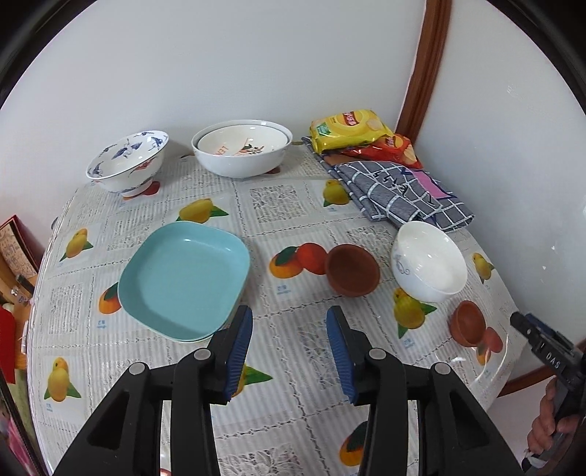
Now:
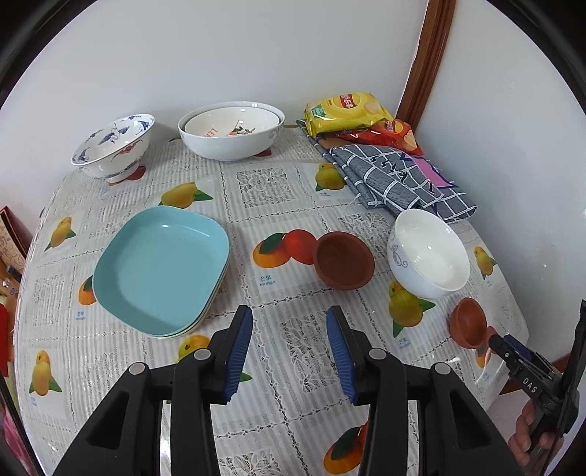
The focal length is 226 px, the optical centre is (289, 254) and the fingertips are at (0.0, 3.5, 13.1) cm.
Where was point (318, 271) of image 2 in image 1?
[329, 280]
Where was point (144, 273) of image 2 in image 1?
[167, 284]
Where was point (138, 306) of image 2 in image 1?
[162, 315]
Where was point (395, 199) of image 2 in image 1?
[396, 213]
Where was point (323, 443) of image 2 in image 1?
[339, 436]
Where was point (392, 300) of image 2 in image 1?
[396, 305]
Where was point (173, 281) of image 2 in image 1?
[196, 292]
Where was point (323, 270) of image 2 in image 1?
[334, 279]
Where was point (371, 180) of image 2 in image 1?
[374, 195]
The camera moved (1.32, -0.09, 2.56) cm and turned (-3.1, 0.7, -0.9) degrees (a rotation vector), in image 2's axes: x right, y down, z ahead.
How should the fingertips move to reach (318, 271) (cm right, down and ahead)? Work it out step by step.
In image 1: (329, 280)
Lens distortion: small
Without the rotation = (329, 280) rotated by (3.1, -0.7, 0.9) degrees = (326, 268)
Disparity in x = 326 − 318 = 8 px, too small to triangulate
Depth by eye ≈ 23.2 cm
Right of the camera = (x − centre x) × depth / focal length = (318 − 289) × 23.2 / 226 = 3.0 cm
Down from the camera = (y − centre y) × depth / focal length = (271 − 254) × 23.2 / 226 = 1.7 cm
From the fingertips = (right, down, depth) − fingertips = (3.0, 1.7, 23.2) − (0.0, 3.5, 13.1) = (3.0, -1.8, 10.1) cm
Would the fingertips close on that exact spot? no
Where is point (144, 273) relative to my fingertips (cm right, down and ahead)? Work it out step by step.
In image 1: (167, 284)
Lens distortion: too large to triangulate
Depth by eye ≈ 21.3 cm
Right of the camera ≈ -16.1 cm
Down from the camera ≈ 2.1 cm
From the fingertips = (right, down, depth) − fingertips = (-16.1, 2.1, 21.3) − (0.0, 3.5, 13.1) = (-16.1, -1.4, 8.2) cm
Would the fingertips close on that exact spot? no
